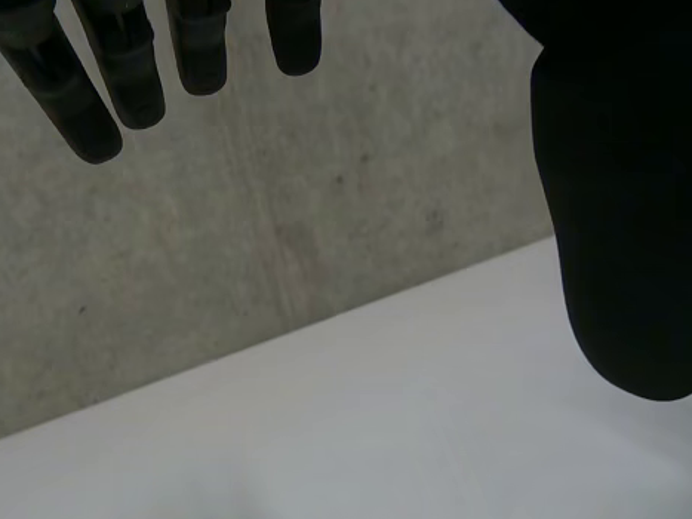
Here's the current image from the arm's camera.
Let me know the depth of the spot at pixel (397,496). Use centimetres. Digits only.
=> 34.4
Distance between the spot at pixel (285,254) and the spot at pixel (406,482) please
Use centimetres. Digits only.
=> 35.7
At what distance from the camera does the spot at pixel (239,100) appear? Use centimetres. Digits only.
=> 61.9
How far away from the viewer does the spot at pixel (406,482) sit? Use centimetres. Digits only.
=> 35.5
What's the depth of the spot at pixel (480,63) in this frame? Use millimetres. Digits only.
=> 730
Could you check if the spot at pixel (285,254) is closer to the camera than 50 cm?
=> no
